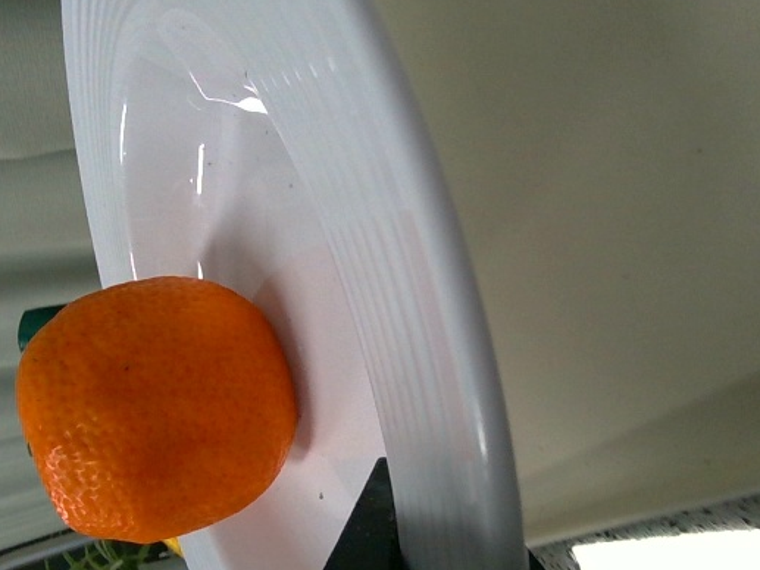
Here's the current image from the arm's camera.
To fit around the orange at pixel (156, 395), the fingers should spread 2.5 inches.
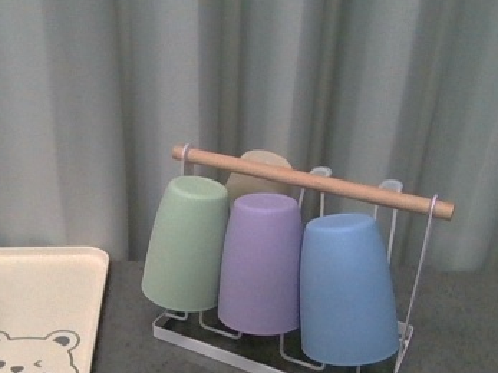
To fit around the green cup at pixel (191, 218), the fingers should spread 2.5 inches.
